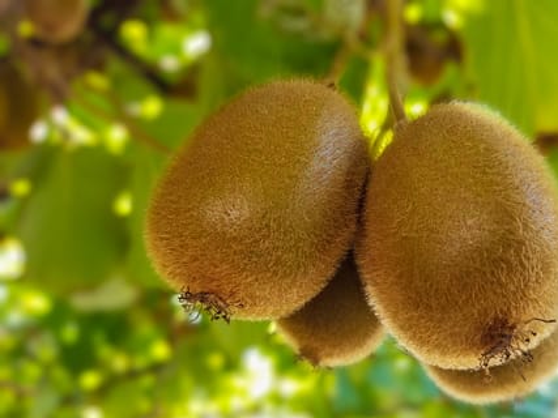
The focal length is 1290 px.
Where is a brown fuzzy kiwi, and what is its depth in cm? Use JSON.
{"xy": [464, 238], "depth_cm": 28.4}
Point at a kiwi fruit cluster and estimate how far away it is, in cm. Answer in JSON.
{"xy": [400, 233], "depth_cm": 29.3}
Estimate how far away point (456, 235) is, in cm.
28.4
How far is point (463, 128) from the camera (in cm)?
31.0
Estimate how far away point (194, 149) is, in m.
0.312
